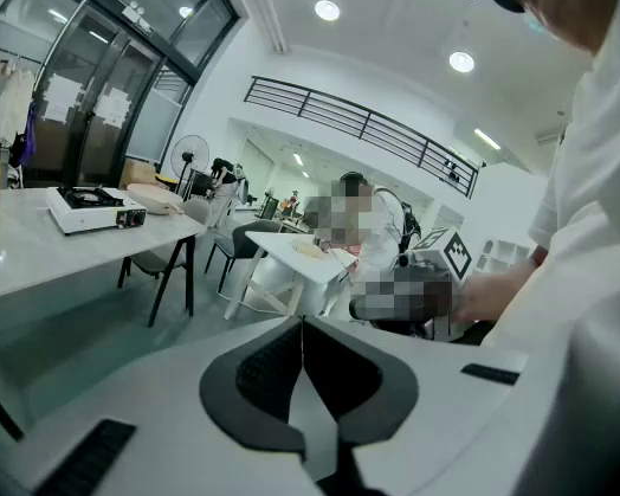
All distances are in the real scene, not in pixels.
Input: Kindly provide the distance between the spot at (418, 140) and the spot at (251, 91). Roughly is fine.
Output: That's roughly 14 ft.
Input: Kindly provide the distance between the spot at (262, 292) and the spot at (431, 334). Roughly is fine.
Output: That's roughly 4 ft.
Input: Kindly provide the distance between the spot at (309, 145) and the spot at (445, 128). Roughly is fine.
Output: That's roughly 11 ft.
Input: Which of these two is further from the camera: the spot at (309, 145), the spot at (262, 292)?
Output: The spot at (309, 145) sits farther back.
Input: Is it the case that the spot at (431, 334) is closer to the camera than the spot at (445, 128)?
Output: yes
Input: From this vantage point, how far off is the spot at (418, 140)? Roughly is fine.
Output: Somewhere near 11 ft.
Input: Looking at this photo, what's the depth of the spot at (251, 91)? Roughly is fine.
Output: About 11 ft from the camera.
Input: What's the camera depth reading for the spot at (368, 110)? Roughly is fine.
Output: That's 11 ft.
